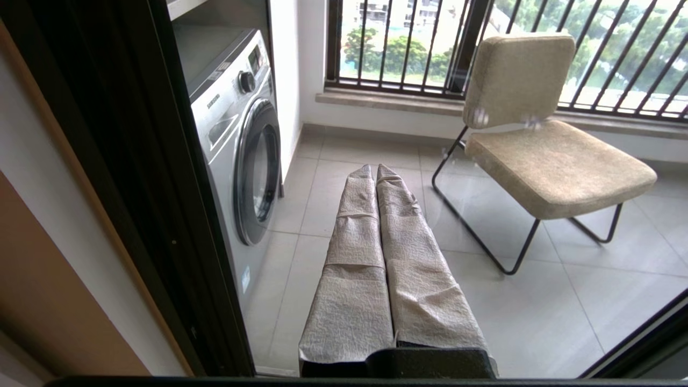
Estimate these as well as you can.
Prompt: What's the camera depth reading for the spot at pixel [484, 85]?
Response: 1.46 metres

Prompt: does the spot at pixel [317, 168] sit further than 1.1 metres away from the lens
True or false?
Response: True

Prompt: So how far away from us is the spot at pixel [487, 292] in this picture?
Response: 1.42 metres

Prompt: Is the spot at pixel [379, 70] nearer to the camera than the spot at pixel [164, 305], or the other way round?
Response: The spot at pixel [164, 305]

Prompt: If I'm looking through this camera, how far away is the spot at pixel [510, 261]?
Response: 1.54 metres

